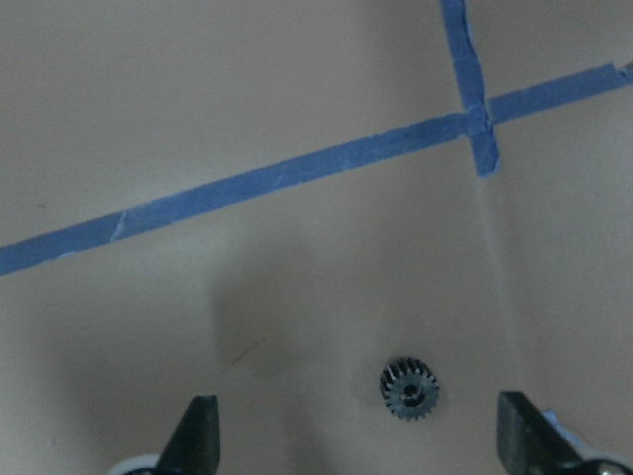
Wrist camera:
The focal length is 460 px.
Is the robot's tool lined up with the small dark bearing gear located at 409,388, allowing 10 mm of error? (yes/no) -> no
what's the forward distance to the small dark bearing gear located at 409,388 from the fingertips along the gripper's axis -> 23 mm
